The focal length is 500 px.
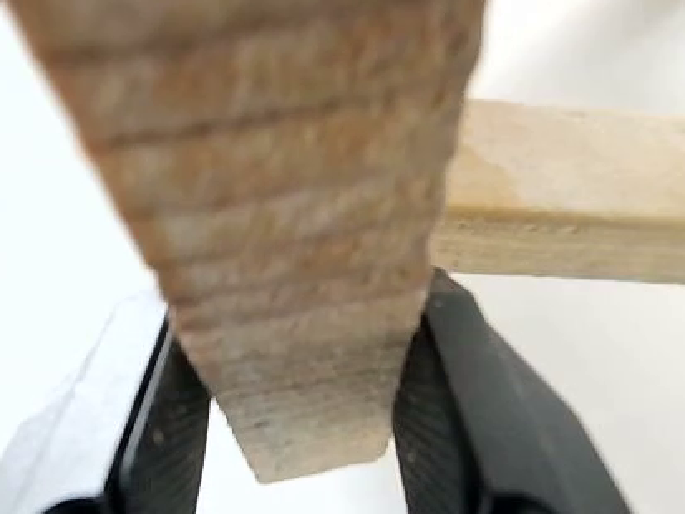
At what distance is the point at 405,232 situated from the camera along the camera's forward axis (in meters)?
0.056

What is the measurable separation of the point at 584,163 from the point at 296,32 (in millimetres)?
78

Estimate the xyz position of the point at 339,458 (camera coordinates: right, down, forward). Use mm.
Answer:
(-1, 39, 100)

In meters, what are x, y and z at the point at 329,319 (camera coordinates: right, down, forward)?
(-0.002, 0.008, 0.062)

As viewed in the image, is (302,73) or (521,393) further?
(521,393)

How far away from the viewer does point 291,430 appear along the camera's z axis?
83 mm

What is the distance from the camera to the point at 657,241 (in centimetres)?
9.4

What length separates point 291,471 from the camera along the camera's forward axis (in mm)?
100

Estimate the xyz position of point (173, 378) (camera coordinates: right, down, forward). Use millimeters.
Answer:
(-22, 16, 64)

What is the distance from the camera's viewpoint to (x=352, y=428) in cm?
8.7

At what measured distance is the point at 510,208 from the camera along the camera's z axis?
8.9 cm

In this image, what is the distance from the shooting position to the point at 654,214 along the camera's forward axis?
92 mm

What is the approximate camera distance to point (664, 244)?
0.095 metres

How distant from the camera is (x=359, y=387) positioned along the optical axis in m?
0.075

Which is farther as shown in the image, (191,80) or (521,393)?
(521,393)

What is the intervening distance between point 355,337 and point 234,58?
1.53 inches

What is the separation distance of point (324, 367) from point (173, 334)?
21 mm

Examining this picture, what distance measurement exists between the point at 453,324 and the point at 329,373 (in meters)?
0.018

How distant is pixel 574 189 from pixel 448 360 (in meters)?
0.049

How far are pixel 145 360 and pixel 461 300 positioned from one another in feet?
0.140

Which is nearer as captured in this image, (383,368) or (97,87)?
(97,87)
